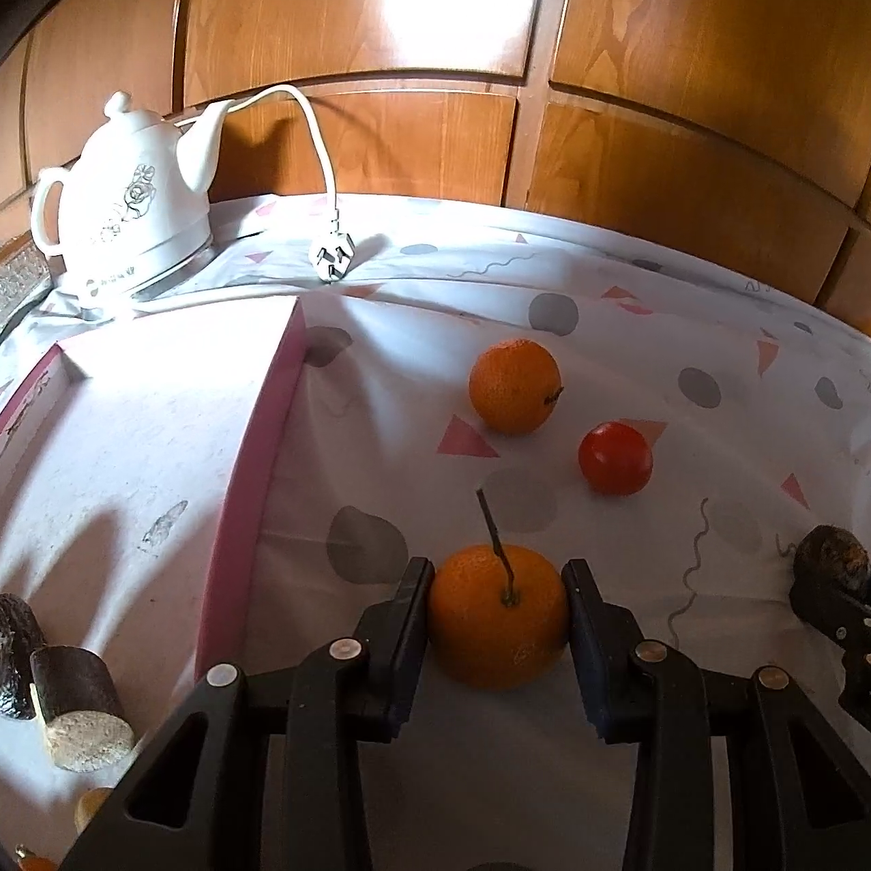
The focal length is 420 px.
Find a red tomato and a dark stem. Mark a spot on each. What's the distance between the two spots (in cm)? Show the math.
Red tomato: at (614, 453), depth ≈ 15.8 cm
Dark stem: at (508, 598), depth ≈ 9.5 cm
Offset across the image ≈ 5.5 cm
Depth offset = 15.8 - 9.5 = 6.3 cm
Total distance = √(offset across the image² + depth offset²) = √(5.5² + 6.3²) = 8.4 cm
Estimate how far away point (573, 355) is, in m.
0.231
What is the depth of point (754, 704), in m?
0.060
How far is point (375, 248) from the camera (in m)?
0.306
